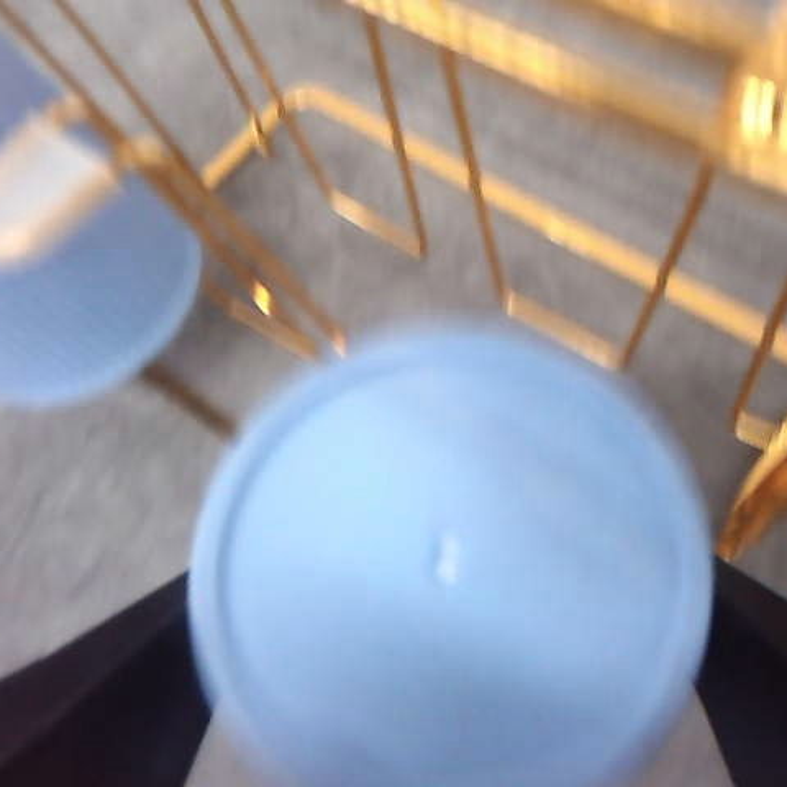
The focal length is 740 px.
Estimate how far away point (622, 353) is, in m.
0.240
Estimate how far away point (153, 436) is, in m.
0.257
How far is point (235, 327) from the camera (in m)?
0.267
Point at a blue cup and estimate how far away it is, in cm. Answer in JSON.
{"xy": [451, 591], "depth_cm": 8.3}
